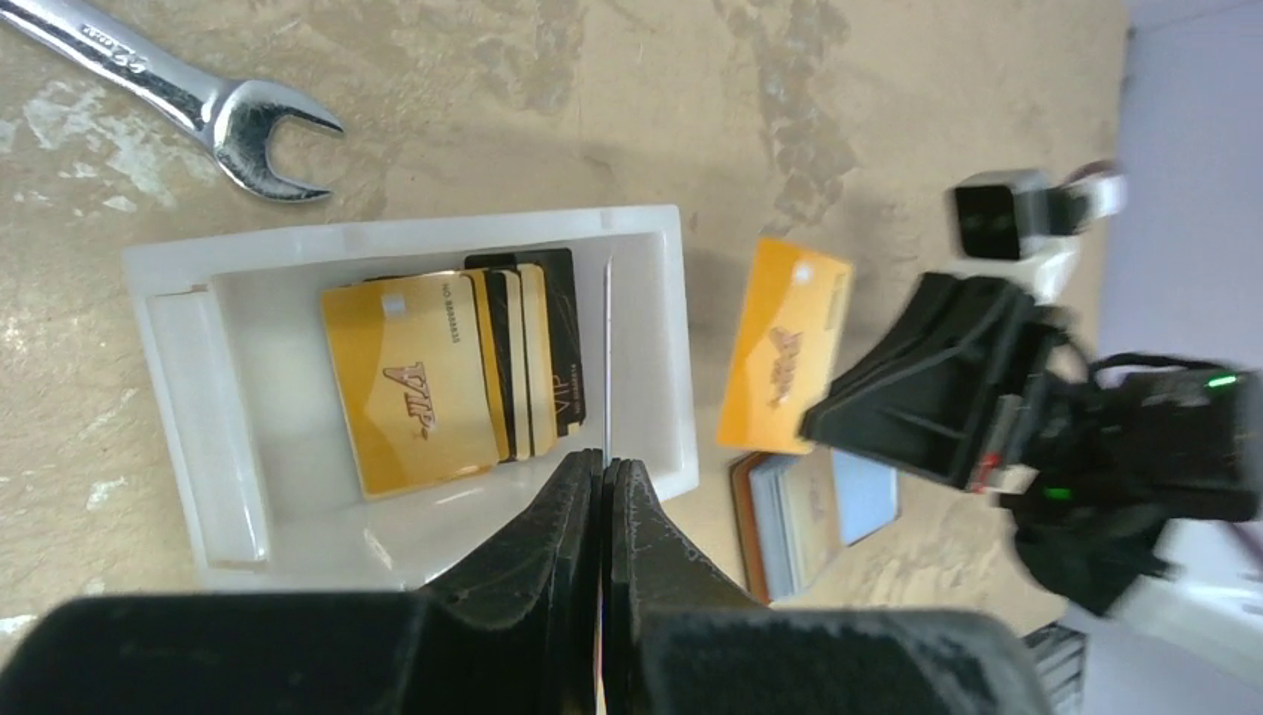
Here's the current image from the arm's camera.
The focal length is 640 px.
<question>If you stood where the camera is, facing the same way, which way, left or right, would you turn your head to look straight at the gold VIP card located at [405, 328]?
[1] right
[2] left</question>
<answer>2</answer>
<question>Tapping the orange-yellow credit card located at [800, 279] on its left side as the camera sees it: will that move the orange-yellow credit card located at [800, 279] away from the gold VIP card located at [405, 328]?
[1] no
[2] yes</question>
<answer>2</answer>
